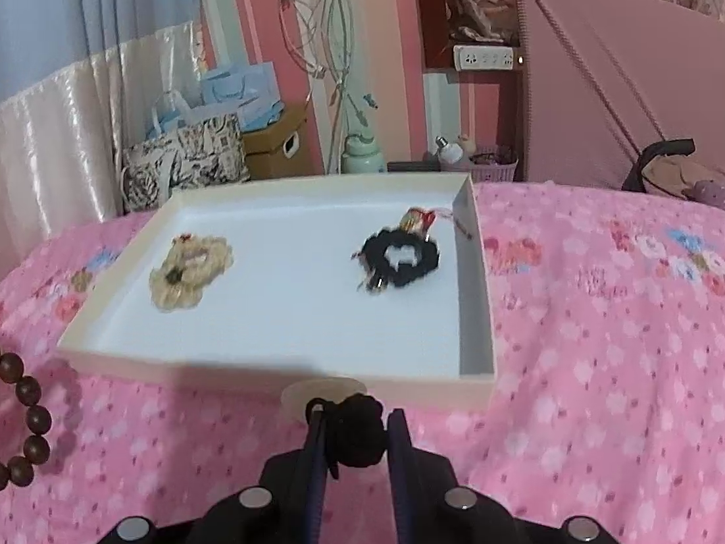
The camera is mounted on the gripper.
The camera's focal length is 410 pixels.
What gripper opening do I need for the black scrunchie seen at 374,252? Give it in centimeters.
I'd estimate 6.0cm.
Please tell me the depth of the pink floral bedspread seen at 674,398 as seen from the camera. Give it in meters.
It's roughly 0.201m from the lens.
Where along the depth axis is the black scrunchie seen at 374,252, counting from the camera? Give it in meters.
Close to 0.329m.
